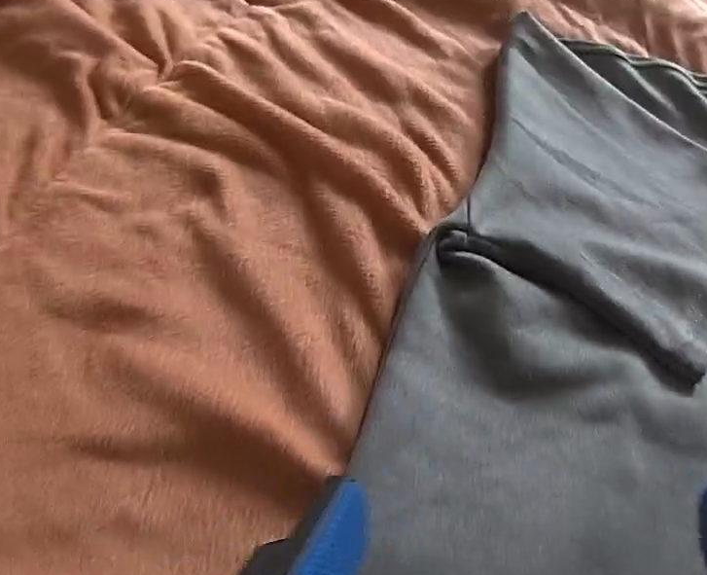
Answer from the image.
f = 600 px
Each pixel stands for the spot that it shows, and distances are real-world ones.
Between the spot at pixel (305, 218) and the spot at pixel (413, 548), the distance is 14.1cm.
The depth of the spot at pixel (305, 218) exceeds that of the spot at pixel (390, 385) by 4.8cm.
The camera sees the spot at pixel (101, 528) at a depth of 17.0cm.
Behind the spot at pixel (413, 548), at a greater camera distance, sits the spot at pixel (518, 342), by 5.0cm.
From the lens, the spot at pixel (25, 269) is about 21.7cm away.
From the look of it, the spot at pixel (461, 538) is 17.8cm from the camera.
